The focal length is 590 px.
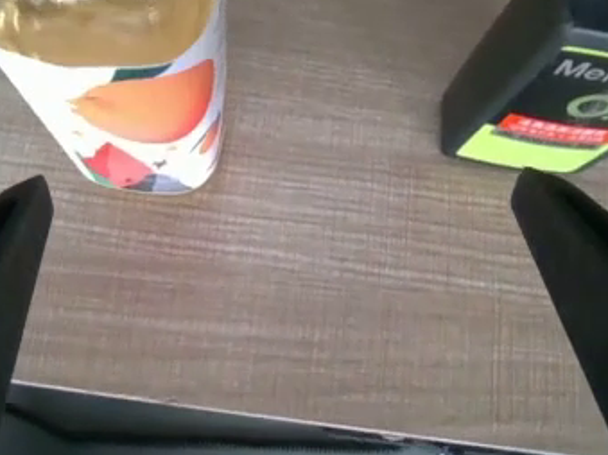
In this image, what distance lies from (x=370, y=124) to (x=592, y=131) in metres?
0.09

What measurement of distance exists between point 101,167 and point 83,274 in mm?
55

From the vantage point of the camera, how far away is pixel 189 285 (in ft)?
0.78

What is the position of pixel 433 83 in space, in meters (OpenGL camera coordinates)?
(0.059, 0.068, -0.281)

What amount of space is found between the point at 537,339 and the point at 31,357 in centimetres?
20.7

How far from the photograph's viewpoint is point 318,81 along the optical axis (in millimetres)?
272

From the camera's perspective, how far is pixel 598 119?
22.0 centimetres

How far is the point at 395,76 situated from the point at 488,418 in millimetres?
155

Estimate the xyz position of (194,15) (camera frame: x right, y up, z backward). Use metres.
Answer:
(-0.025, 0.048, -0.130)

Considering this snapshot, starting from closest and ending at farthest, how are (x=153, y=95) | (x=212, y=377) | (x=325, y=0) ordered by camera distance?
1. (x=153, y=95)
2. (x=212, y=377)
3. (x=325, y=0)

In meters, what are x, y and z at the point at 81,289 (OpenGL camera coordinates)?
(-0.092, -0.025, -0.231)

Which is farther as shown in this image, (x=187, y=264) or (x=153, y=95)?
(x=187, y=264)

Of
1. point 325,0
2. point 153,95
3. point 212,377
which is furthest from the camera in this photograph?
point 325,0

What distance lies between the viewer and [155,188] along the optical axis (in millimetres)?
227

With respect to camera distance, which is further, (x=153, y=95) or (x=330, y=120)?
(x=330, y=120)

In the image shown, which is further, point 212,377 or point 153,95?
point 212,377

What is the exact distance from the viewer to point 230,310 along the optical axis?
0.24m

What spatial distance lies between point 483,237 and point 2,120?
21.8 centimetres

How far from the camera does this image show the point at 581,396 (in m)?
0.25

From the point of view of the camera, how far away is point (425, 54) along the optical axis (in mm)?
284

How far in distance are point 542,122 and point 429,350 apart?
98 millimetres

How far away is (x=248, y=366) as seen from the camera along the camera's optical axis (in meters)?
0.23

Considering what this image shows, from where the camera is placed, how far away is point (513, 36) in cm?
20.7
